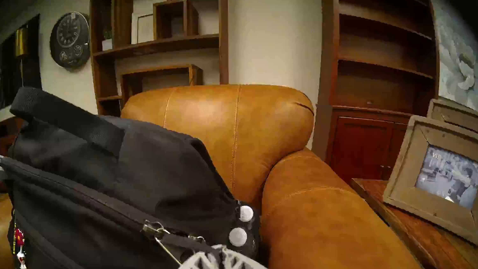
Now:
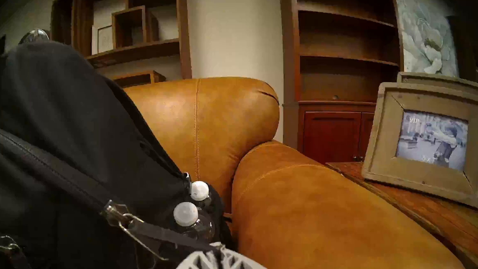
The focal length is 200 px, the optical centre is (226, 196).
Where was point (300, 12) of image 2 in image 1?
[341, 16]
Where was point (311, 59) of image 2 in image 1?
[349, 63]
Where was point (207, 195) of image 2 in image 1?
[251, 217]
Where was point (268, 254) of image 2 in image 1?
[295, 268]
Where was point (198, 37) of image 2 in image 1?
[237, 32]
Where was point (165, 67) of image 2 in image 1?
[203, 60]
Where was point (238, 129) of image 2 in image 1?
[273, 139]
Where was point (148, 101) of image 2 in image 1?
[192, 105]
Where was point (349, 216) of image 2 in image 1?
[360, 247]
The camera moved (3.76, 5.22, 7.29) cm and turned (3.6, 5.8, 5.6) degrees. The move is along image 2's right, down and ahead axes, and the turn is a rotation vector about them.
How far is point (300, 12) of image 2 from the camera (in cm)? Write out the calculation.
Match in image 1: (341, 16)
Lens distortion: too large to triangulate
Estimated depth ≈ 114.7 cm
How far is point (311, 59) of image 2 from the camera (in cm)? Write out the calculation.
Match in image 1: (349, 63)
Lens distortion: too large to triangulate
Estimated depth ≈ 133.6 cm
